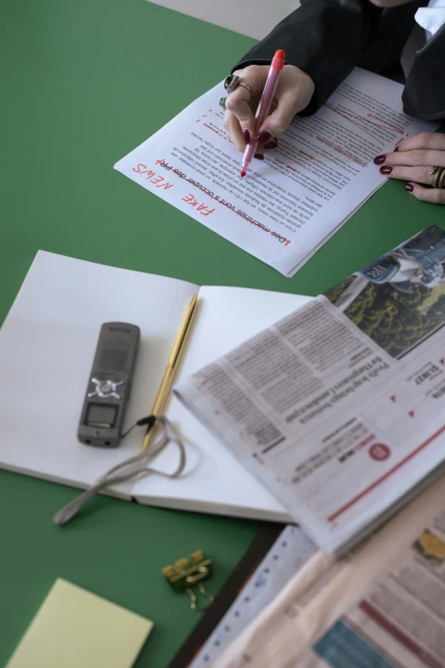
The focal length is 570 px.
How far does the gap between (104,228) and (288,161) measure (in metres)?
0.32

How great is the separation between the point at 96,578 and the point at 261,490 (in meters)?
0.18

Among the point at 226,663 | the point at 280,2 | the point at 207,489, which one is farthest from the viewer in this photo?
the point at 280,2

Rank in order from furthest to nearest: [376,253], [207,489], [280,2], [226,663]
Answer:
[280,2]
[376,253]
[207,489]
[226,663]

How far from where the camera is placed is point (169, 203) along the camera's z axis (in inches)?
33.3

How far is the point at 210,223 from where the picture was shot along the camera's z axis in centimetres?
83

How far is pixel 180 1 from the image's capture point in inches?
45.4

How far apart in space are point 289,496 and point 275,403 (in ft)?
0.32

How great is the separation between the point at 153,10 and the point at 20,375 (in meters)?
0.83

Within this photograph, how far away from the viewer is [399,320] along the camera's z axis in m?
0.68

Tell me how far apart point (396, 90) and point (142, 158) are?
1.68 ft

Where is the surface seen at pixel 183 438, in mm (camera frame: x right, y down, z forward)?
(-42, 115, 623)

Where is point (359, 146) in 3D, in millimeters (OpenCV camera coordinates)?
(230, -315, 955)

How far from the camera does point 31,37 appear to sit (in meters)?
1.03

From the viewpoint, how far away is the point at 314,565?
541 mm

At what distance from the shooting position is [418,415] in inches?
23.9

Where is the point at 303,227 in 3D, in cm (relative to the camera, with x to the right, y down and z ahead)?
(12, -16, 84)

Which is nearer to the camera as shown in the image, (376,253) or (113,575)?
(113,575)

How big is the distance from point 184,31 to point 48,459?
880 mm

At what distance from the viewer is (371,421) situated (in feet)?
1.96

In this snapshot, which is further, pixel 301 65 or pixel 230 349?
pixel 301 65

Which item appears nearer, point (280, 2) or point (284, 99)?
point (284, 99)

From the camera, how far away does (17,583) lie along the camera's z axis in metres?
0.55
